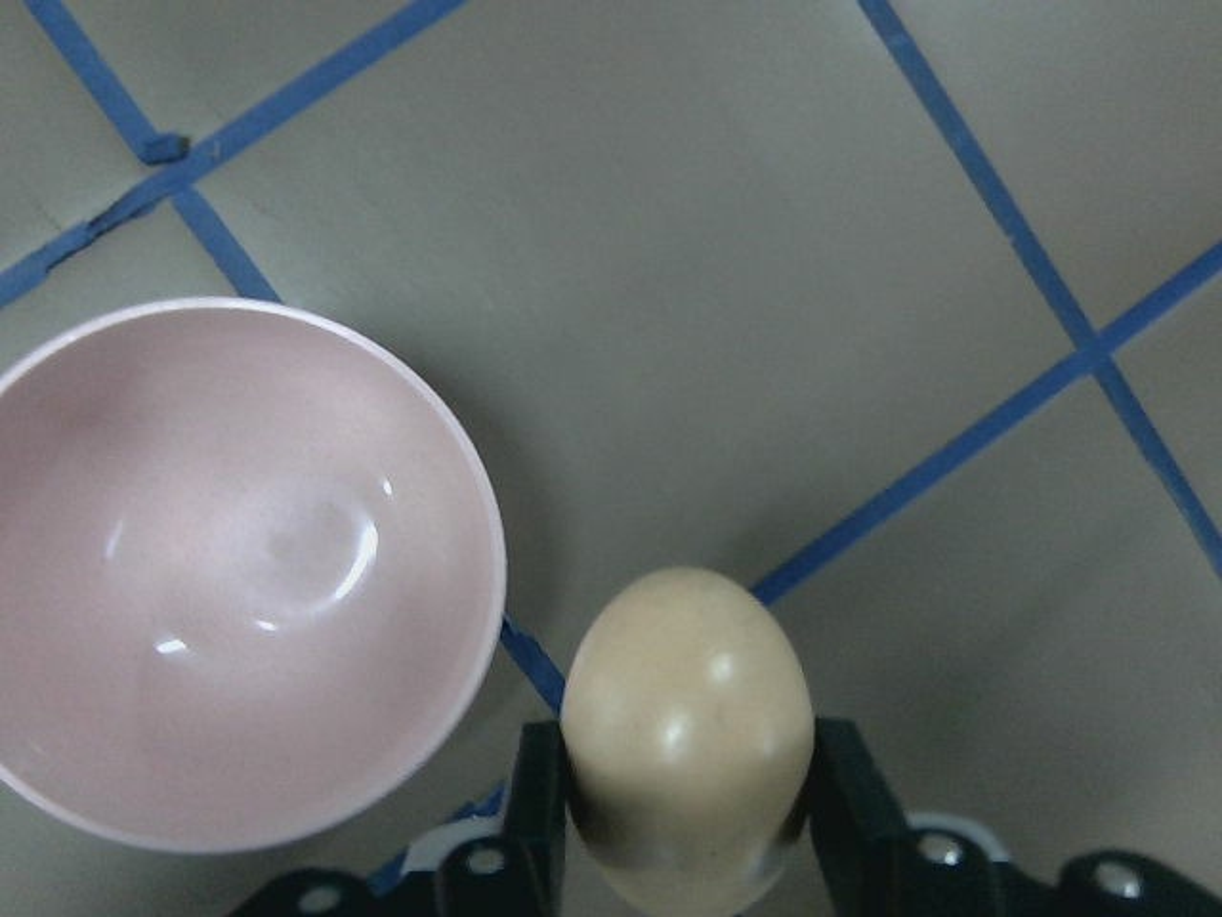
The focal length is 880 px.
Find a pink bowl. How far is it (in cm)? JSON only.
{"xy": [252, 543], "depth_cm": 29.1}
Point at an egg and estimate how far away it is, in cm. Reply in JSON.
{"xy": [684, 717], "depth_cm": 13.3}
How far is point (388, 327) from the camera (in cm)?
30.1
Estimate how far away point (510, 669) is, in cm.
31.0
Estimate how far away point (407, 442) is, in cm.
28.0
